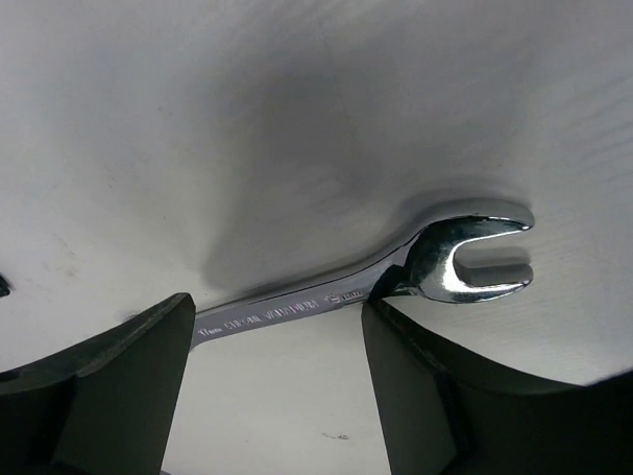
Q: The open-end wrench: left or right of the hand?
A: right
Q: How far is the open-end wrench from where the picture was taken?
A: 12.6 cm
